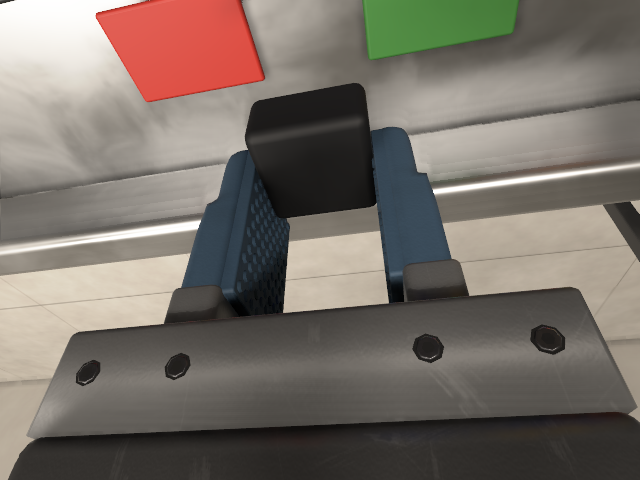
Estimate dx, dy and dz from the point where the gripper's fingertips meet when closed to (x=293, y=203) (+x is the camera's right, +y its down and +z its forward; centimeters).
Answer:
(-1.0, 0.7, -1.0)

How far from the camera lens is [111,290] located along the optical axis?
1793 millimetres

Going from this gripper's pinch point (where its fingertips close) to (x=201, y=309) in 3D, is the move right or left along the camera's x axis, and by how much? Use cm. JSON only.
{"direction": "left", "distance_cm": 2.7}

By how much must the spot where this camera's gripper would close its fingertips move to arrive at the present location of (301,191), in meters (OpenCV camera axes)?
(-0.007, 0.004, -0.014)

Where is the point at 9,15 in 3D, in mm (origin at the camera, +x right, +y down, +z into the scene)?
(-191, -138, 236)

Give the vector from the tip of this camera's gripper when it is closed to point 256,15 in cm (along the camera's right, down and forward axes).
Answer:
(-4.1, -11.8, 10.5)

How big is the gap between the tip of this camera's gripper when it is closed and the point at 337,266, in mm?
1504

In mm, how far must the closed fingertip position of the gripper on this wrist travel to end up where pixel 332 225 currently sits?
147

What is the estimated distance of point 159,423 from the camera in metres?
0.062

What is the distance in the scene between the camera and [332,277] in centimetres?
169.0

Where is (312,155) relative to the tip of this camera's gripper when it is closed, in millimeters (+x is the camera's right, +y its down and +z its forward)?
(-4, -4, -25)

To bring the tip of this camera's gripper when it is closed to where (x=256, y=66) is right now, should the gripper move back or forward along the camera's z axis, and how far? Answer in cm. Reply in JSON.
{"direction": "forward", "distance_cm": 12.4}

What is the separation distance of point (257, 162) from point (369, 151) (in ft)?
0.103

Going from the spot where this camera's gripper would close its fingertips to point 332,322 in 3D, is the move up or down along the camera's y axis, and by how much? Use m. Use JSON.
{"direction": "down", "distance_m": 0.033}

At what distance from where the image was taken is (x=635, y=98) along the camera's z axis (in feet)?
0.898

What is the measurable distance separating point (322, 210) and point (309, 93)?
0.035 metres

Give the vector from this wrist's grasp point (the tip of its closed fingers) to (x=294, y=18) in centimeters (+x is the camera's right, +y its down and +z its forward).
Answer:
(-1.7, -11.7, 10.6)

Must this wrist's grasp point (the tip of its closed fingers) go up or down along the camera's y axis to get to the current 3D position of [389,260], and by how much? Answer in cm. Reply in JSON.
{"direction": "down", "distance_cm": 2.3}

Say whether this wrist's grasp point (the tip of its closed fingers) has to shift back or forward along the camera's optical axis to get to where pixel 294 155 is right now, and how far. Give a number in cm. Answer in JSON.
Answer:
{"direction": "back", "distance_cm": 2.5}
